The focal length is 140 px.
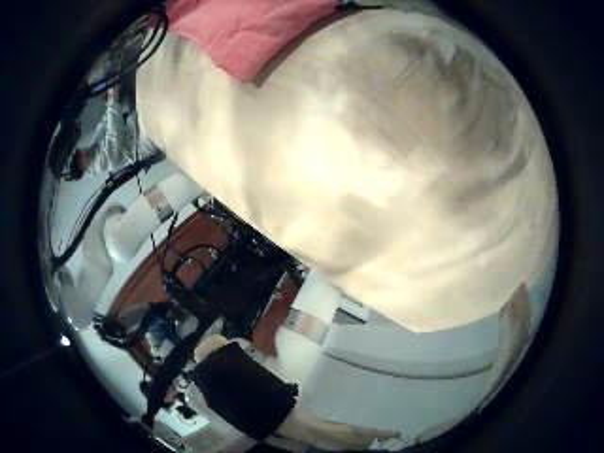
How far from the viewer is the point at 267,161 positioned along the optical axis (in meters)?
0.158

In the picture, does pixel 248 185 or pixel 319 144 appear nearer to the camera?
pixel 319 144

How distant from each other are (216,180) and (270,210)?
0.423 feet

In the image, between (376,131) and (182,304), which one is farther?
(182,304)

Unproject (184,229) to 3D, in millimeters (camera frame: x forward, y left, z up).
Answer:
(1317, 1263, -72)

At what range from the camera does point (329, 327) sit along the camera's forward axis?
0.246 meters

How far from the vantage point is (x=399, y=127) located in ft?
0.252

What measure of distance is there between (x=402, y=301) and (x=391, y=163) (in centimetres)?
25.2

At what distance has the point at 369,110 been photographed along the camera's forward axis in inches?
3.15

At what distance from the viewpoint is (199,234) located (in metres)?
1.418

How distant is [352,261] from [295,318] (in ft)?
0.519

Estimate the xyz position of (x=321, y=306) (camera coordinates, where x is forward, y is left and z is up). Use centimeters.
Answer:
(25.4, -4.8, -16.6)

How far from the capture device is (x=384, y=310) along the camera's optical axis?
0.260 meters

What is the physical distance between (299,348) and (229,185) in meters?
0.310

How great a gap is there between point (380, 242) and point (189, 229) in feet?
5.859

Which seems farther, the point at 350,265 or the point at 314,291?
the point at 314,291

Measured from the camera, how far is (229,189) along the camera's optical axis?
9.27 inches

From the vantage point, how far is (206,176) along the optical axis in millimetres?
247

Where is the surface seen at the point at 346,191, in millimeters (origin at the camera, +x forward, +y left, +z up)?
(136, -49, 31)

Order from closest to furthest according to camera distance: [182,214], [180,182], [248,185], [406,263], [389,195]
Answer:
[389,195], [406,263], [248,185], [180,182], [182,214]

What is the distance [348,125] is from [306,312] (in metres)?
0.293

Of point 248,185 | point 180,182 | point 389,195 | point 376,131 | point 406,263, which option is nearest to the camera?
point 376,131

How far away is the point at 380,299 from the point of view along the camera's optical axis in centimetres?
23.4
